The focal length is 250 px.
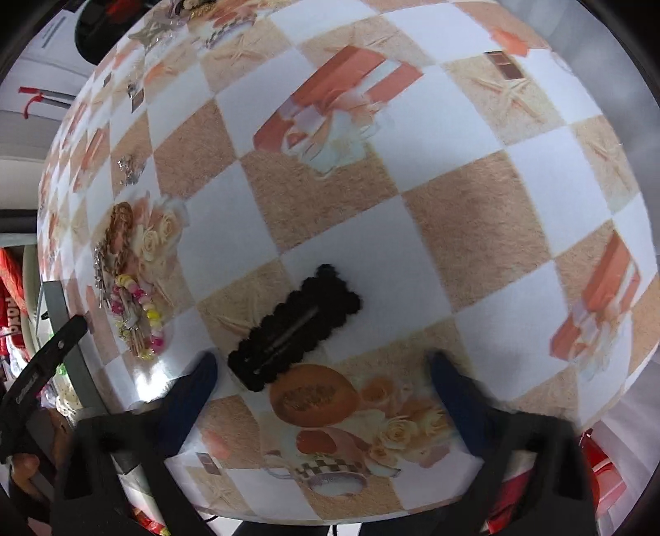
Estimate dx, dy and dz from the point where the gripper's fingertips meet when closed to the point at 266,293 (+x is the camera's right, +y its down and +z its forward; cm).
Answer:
(-3.2, -3.0, 0.6)

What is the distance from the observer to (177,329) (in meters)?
0.156

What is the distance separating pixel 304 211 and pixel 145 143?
0.167 meters

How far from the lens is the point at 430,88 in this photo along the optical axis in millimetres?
102

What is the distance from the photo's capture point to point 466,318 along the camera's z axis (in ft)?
0.364

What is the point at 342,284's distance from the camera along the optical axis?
4.63 inches

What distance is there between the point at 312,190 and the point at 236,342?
0.318 ft

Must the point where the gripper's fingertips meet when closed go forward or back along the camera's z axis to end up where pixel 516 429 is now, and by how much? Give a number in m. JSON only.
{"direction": "back", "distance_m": 0.079}

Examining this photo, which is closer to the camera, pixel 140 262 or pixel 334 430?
pixel 334 430

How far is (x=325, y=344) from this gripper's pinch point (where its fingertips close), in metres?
0.004

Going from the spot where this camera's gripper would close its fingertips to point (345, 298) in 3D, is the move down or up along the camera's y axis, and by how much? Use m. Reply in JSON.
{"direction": "up", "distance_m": 0.029}

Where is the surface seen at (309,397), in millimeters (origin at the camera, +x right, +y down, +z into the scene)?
(-8, 67, 135)

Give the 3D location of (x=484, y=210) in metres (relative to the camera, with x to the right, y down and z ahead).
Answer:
(0.079, -0.035, 0.104)

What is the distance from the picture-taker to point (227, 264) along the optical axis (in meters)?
0.140

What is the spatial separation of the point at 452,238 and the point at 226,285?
0.125 meters

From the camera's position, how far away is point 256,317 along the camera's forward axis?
13.8 cm

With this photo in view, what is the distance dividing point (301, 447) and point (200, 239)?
14.8cm

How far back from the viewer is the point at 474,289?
10.9 centimetres

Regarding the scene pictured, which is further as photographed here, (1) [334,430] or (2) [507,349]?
(1) [334,430]

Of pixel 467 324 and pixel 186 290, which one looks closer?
pixel 467 324

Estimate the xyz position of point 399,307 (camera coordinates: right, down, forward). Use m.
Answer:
(0.037, 0.013, 0.119)

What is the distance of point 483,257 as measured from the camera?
0.349ft

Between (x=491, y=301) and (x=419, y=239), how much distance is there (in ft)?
0.162

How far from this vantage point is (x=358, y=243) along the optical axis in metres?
0.121
